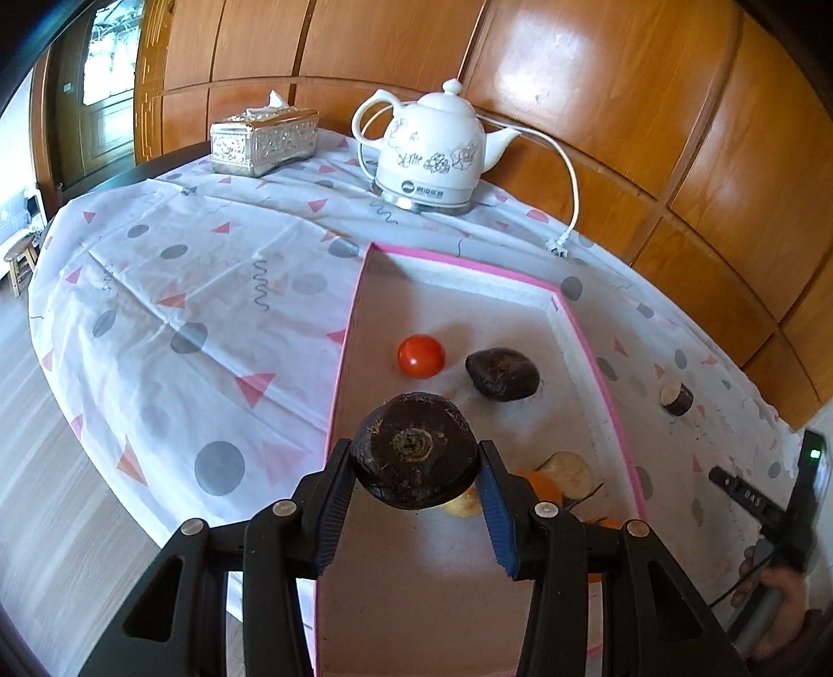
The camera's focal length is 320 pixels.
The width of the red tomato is 0.031 m.
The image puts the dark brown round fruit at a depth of 0.103 m.
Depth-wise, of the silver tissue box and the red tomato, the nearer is the red tomato.
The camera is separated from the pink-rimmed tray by 0.276 m.
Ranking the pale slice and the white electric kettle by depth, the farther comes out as the white electric kettle.
